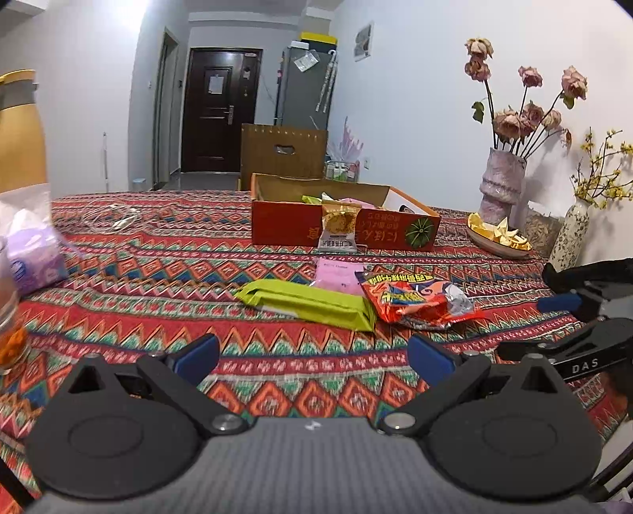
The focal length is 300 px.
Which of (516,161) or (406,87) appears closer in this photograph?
(516,161)

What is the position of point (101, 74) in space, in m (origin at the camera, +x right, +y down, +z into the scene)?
(-1.904, -1.683, 1.702)

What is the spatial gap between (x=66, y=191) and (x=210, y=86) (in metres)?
2.75

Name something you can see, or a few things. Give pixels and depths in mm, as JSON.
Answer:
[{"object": "patterned tablecloth", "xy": [158, 257], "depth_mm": 367}]

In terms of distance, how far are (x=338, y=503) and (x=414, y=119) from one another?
5.384 ft

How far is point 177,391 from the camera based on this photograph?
0.07 m

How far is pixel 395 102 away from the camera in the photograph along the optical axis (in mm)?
1546

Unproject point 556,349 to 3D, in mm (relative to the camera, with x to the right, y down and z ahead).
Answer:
(177, 63, 156)

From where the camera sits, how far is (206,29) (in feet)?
10.62

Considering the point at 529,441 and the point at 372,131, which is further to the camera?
the point at 372,131

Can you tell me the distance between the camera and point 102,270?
0.31 meters

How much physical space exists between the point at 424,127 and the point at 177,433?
1.55 meters

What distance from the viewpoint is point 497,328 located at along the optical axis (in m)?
0.31

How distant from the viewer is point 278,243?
449mm

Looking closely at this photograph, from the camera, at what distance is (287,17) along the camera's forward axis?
3268mm

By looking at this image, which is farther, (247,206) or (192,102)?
(192,102)

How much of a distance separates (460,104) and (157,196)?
1.19m

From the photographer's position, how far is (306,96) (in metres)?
2.71
